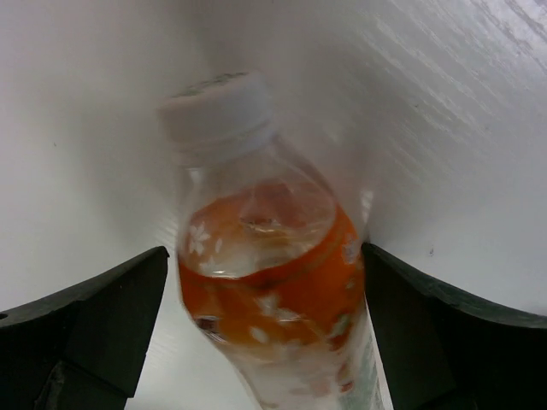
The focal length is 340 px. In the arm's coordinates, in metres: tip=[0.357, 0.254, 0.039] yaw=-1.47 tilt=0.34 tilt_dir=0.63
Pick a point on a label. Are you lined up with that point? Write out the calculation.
Label: at (273, 290)
Spot straight below the gripper: (263, 251)
Offset right in the image ≈ 0.012 m
Offset up in the image ≈ 0.016 m (as if seen from straight overhead; perspective puts the point's pixel below the landing spot)
Image right, in the arm's axes = (cos(yaw), sin(yaw)) = (cos(-1.47), sin(-1.47)) = (0.101, -0.995)
Image up, in the arm's axes = (-sin(yaw), cos(yaw)) = (0.995, 0.101)
Move = offset right × image right + offset up × image up = 0.012 × (0.101, -0.995) + 0.016 × (0.995, 0.101) = (0.017, -0.010) m
Goal = tip + move = (0.357, 0.254) + (0.017, -0.010) = (0.374, 0.244) m
Distance to move = √(0.017² + (-0.010)²) = 0.01972 m
Lined up (within 0.02 m)? 0.01972 < 0.02, so yes
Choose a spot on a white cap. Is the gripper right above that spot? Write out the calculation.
White cap: at (218, 115)
Spot straight below the gripper: (263, 251)
Offset right in the image ≈ -0.014 m
Offset up in the image ≈ 0.060 m
Image right, in the arm's axes = (cos(yaw), sin(yaw)) = (cos(-1.47), sin(-1.47)) = (0.101, -0.995)
Image up, in the arm's axes = (-sin(yaw), cos(yaw)) = (0.995, 0.101)
Move = offset right × image right + offset up × image up = -0.014 × (0.101, -0.995) + 0.060 × (0.995, 0.101) = (0.058, 0.020) m
Goal = tip + move = (0.357, 0.254) + (0.058, 0.020) = (0.415, 0.274) m
Distance to move = √(0.058² + 0.020²) = 0.061 m
Lined up (within 0.02 m)? 0.061 ≥ 0.02, so no
